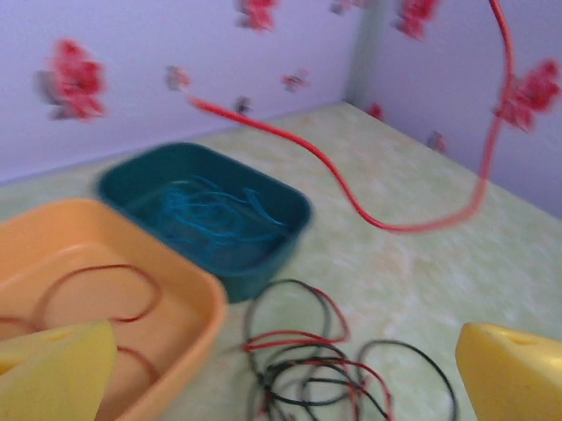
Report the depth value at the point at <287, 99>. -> 75.9 cm
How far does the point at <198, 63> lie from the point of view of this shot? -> 59.1 cm
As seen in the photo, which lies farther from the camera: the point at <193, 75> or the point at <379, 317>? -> the point at <193, 75>
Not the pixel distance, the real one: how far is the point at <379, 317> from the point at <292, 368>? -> 11.5 cm
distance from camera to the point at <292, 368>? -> 32.2 cm
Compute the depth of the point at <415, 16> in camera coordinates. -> 68.8 cm
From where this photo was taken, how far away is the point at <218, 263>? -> 40.4 cm
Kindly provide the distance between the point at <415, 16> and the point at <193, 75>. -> 46.0 cm
